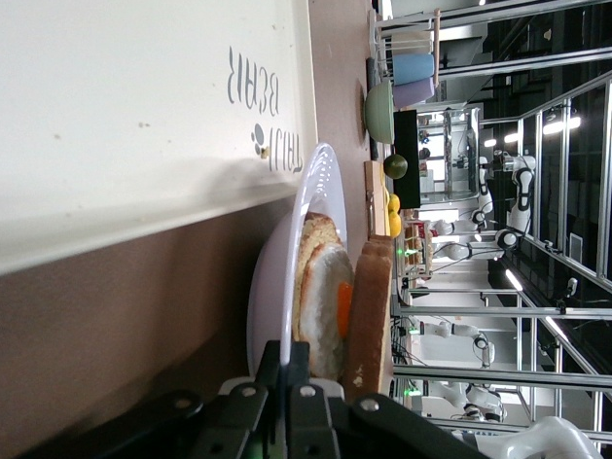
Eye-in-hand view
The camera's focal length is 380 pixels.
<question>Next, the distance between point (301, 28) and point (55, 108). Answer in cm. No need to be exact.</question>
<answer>Best guess: 27 cm.</answer>
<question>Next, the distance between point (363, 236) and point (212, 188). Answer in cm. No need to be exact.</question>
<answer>Best guess: 55 cm.</answer>
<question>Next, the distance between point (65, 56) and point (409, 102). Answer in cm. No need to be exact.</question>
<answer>Best guess: 108 cm.</answer>
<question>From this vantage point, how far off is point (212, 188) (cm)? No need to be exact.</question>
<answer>About 18 cm from the camera.</answer>
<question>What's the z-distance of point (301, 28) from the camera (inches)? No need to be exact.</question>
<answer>Point (301, 28) sits about 13 in away.</answer>
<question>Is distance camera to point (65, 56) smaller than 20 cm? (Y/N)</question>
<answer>Y</answer>
